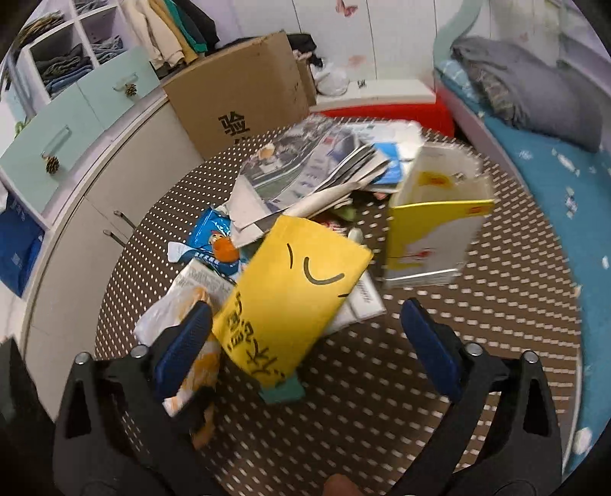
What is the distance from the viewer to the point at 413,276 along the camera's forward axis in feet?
0.482

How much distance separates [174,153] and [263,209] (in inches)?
32.46

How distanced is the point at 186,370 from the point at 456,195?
0.169 meters

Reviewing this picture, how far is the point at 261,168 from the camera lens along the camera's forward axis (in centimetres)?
20.9

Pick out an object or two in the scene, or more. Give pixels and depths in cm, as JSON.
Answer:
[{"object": "yellow-and-white carton", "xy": [435, 229], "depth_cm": 10.6}, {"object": "yellow packet", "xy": [294, 301], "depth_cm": 11.6}]

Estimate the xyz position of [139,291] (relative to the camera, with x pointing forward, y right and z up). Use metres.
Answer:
(0.226, -0.203, -0.068)

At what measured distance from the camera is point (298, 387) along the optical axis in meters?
0.136

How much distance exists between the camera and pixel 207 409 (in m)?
0.120

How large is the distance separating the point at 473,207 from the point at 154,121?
0.940 metres

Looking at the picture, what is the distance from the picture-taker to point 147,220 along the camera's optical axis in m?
0.303

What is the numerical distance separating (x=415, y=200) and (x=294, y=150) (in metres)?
0.122

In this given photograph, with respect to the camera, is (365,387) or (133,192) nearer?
(365,387)

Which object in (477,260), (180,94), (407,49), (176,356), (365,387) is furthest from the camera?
(407,49)

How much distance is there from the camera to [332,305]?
0.378 feet

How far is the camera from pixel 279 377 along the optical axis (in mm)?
106

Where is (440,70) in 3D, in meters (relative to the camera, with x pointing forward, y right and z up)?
(0.962, 0.793, 0.974)

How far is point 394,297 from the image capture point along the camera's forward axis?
0.532 ft

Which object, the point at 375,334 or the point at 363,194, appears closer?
the point at 375,334
